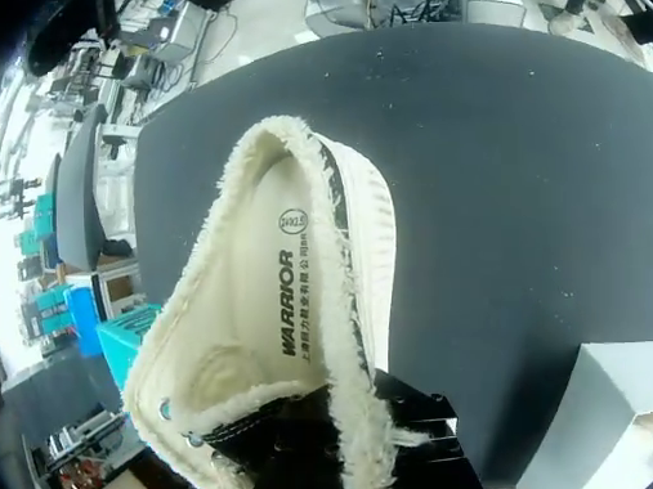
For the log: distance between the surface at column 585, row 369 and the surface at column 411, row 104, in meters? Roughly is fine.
0.36 m
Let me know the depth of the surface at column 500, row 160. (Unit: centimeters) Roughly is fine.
22 cm
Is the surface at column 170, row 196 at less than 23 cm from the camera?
no
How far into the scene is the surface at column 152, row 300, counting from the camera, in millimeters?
505 mm
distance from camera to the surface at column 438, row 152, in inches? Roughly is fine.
10 in
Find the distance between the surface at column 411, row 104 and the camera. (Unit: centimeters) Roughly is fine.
25 cm
